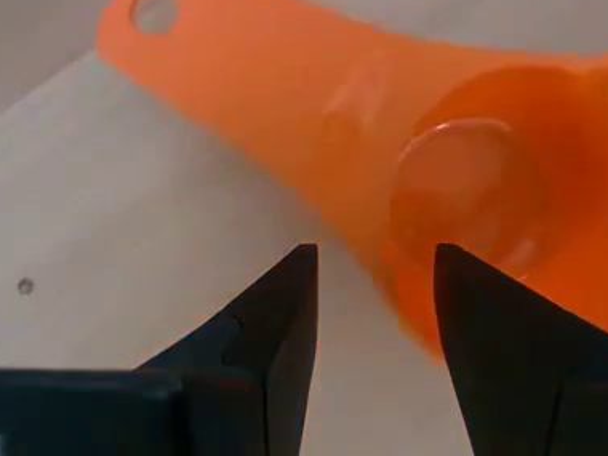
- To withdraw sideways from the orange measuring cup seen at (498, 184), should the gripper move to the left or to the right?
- left
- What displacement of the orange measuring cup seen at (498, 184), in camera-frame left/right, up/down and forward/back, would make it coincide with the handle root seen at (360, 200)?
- 0.038m to the left, 0.003m down, 0.031m back
